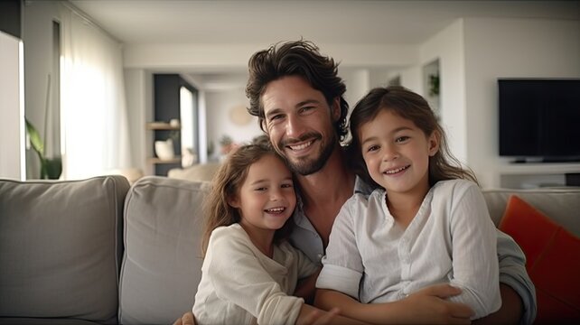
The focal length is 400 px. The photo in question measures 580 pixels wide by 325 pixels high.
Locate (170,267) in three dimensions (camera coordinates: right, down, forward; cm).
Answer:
(-34, 30, 115)

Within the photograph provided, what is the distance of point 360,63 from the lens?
226 inches

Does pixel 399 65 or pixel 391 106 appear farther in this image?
pixel 399 65

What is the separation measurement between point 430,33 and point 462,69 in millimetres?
953

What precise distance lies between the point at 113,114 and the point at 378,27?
11.9 feet

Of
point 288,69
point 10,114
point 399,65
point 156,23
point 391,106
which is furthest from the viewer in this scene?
point 399,65

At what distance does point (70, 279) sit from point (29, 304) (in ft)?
0.44

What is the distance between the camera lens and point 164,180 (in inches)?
51.2

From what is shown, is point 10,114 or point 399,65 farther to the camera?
point 399,65

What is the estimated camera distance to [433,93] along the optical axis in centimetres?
584

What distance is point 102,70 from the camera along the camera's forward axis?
5012 millimetres

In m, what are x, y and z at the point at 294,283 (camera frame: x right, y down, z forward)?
(0.01, 0.33, 1.08)

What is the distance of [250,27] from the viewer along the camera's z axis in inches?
185

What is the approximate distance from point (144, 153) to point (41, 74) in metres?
2.59

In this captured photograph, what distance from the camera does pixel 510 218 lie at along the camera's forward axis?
1172 mm

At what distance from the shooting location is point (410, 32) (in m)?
5.00

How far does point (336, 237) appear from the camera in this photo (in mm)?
993

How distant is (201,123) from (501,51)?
772 cm

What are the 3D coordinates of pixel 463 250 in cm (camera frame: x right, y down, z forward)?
(35, 18, 82)

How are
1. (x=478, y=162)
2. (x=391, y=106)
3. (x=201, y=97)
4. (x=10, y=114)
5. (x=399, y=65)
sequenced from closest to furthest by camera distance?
(x=391, y=106) < (x=10, y=114) < (x=478, y=162) < (x=399, y=65) < (x=201, y=97)

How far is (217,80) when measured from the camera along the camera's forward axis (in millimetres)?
8648

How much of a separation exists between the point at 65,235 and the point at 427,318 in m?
1.02

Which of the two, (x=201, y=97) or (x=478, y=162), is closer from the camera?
(x=478, y=162)
